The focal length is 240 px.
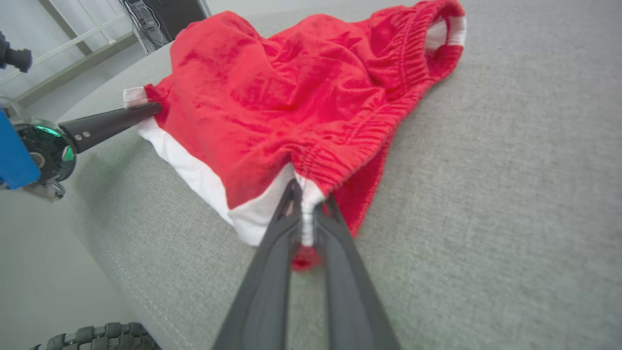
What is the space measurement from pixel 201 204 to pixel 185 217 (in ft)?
0.045

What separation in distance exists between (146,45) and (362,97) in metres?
2.214

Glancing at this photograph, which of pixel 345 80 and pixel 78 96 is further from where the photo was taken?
pixel 78 96

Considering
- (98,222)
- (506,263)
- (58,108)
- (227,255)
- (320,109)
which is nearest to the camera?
(506,263)

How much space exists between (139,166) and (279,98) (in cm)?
14.4

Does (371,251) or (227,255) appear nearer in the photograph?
(371,251)

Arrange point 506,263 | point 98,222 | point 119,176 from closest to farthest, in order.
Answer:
point 506,263 → point 98,222 → point 119,176

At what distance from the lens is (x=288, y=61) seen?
19.0 centimetres

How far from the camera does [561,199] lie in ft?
0.334

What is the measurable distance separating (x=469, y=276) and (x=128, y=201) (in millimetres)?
235

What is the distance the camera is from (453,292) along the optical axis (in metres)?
0.094

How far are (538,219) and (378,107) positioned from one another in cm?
9.3

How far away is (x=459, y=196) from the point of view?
115 mm

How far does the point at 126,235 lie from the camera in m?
0.170

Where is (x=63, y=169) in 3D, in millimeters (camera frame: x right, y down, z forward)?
(-196, -3, 181)

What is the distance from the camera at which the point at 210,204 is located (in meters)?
0.159

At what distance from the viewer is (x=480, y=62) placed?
17.2 centimetres

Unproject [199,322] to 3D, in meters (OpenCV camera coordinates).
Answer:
(-0.056, 0.076, 0.118)

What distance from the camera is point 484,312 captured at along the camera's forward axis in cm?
8.8

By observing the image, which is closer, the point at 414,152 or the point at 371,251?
the point at 371,251

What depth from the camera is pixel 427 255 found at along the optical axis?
0.105 meters

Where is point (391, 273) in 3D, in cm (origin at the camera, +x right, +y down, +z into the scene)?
(3.6, 4.5, 10.5)

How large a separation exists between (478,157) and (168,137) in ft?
0.747
